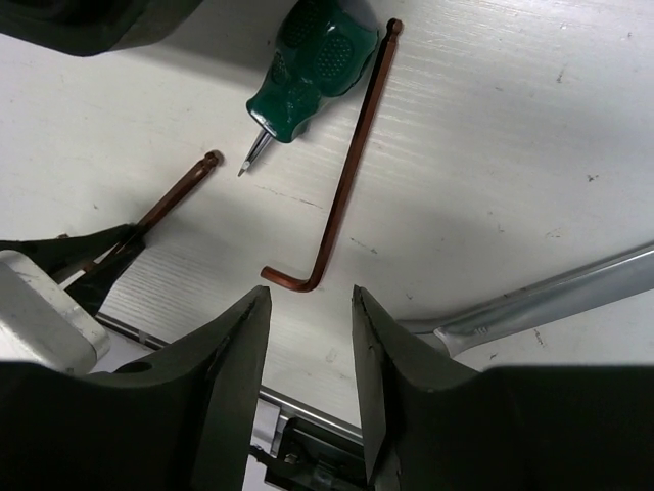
How far ahead of the fingertips is the short green-handled screwdriver, measured along the gripper's pointing direction? Measure in centimeters. No need to be exact. Digits only. -> 6
aim check on the hex key at (x=393, y=28), tolerance 3.4 centimetres
Return a boolean. -> False
how far is the hex key at (x=393, y=28) in front of gripper along the direction its pointing
Measure in centimeters. No need to be exact. Digits only. -> 8
